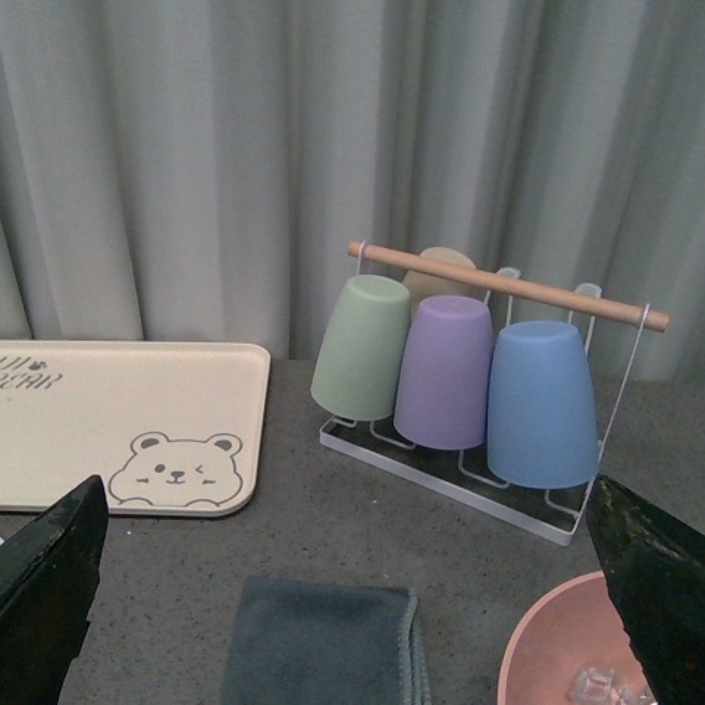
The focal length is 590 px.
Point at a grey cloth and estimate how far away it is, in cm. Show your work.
Position in the image: (312, 642)
Edges: (232, 641), (420, 641)
Size in pixels = 420 - 232 = 188 px
Actual size ~ 11.8 cm
Depth = focal length * actual size / size in pixels = 590 * 11.8 / 188 = 37.0 cm
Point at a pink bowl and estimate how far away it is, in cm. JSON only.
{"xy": [550, 654], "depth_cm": 29.7}
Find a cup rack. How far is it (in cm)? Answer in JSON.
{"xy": [458, 476], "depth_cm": 49.0}
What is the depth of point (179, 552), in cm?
44.2
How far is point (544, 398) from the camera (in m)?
0.40
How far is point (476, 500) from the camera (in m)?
0.47
